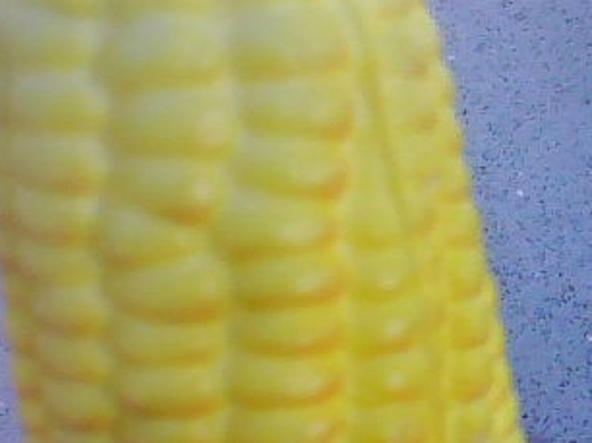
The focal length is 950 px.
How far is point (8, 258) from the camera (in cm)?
8.0
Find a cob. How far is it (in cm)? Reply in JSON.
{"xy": [266, 389], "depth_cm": 7.8}
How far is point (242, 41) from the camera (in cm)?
7.2
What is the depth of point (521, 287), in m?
0.44
